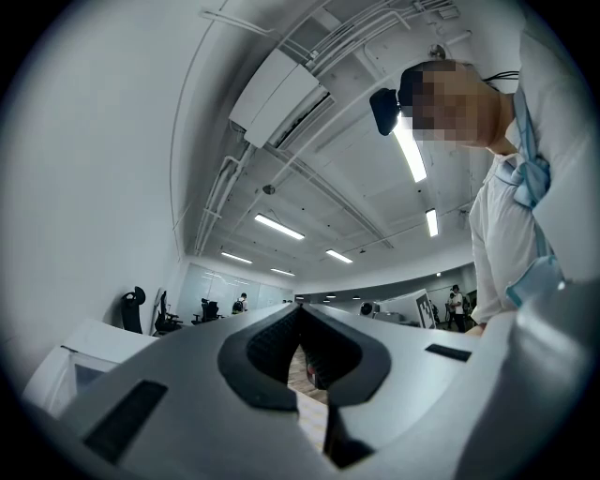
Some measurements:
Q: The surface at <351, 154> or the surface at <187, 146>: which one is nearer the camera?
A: Closer: the surface at <187, 146>
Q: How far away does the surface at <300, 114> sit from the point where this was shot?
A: Depth: 4 ft.
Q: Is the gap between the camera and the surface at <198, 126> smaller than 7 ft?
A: yes
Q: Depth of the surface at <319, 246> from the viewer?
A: It's about 17 ft away.
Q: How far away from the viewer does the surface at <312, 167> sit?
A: Roughly 8 ft from the viewpoint.
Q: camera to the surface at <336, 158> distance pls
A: The surface at <336, 158> sits about 7 ft away.
